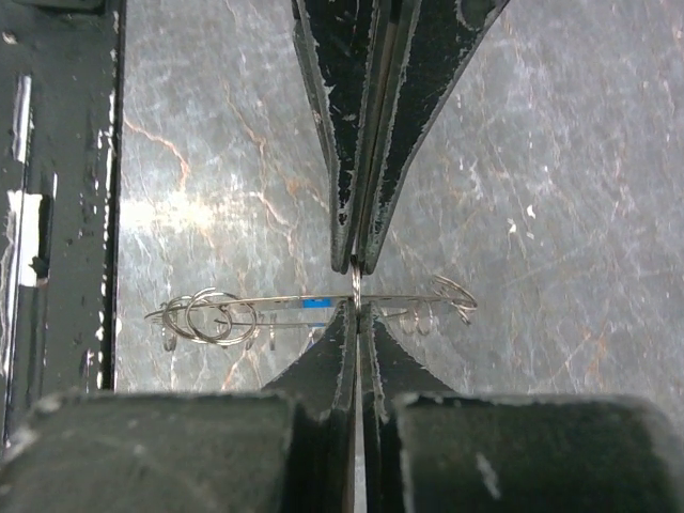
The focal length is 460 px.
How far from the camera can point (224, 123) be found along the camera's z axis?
39.2cm

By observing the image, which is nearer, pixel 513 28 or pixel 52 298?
pixel 52 298

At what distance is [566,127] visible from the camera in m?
0.434

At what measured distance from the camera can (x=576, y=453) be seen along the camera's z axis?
3.0 cm

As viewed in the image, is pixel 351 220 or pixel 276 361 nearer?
pixel 351 220

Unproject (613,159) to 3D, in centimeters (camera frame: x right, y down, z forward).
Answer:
(26.5, -9.4, 43.5)

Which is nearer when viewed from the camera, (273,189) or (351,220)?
(351,220)

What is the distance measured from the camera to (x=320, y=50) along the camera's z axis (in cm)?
9.3

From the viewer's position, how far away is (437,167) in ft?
1.343

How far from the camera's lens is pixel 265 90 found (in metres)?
0.401

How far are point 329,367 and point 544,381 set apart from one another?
35.6 centimetres

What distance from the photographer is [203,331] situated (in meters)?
0.362

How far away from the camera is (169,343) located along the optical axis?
1.163ft

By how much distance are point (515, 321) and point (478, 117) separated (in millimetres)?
190

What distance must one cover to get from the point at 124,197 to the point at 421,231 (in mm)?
243

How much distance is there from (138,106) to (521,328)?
372 millimetres

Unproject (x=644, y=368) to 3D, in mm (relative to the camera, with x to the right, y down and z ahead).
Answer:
(274, 101, 402)
